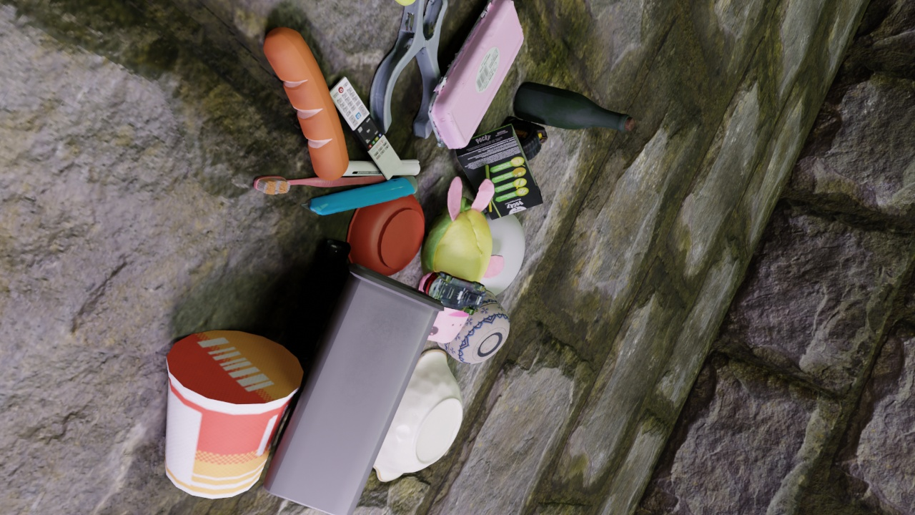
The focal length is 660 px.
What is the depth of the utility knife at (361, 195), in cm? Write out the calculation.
Opposite edges: (309, 209), (416, 184)
Real span parallel to the image plane ≈ 12.5 cm
Span in the image = sqrt((416 - 309)^2 + (209 - 184)^2) = 110 px
Distance from the camera = focal length * real span / span in the image = 660 * 12.5 / 110 = 75.0 cm
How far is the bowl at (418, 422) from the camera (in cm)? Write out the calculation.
Opposite edges: (440, 349), (384, 482)
Real span parallel to the image plane ≈ 21.8 cm
Span in the image = sqrt((440 - 384)^2 + (482 - 349)^2) = 144 px
Distance from the camera = focal length * real span / span in the image = 660 * 21.8 / 144 = 99.9 cm
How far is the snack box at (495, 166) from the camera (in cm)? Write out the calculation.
Opposite edges: (480, 134), (518, 212)
Real span parallel to the image plane ≈ 12.0 cm
Span in the image = sqrt((518 - 480)^2 + (212 - 134)^2) = 87 px
Distance from the camera = focal length * real span / span in the image = 660 * 12.0 / 87 = 91.0 cm
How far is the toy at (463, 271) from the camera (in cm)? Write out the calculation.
Opposite edges: (488, 178), (427, 340)
Real span parallel to the image plane ≈ 23.2 cm
Span in the image = sqrt((488 - 427)^2 + (340 - 178)^2) = 173 px
Distance from the camera = focal length * real span / span in the image = 660 * 23.2 / 173 = 88.5 cm
